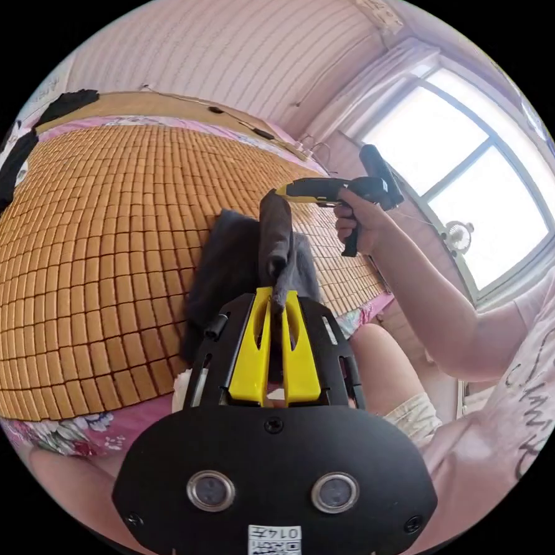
How far into the scene is the point at (x=216, y=177), counting from the camera? Measure in centimetres. Just the number. 44.0
nearer the camera? the point at (x=364, y=336) or the point at (x=428, y=240) point at (x=364, y=336)
Find the distance between the point at (x=201, y=311) and the camera. Measure in centimetres. Just the number. 23.1
Depth reading at the point at (x=218, y=270)? Measure in centimetres. Just the number. 27.3
I need to know: is the point at (x=169, y=263) over 13 centimeters from the camera? Answer yes or no. yes
How far is it from the point at (x=428, y=240) over to the point at (x=216, y=177)? Measure in centimetres. Just the number. 173.9
What is the depth value of the point at (x=203, y=311)? Measure in centimetres. Just the number. 23.2
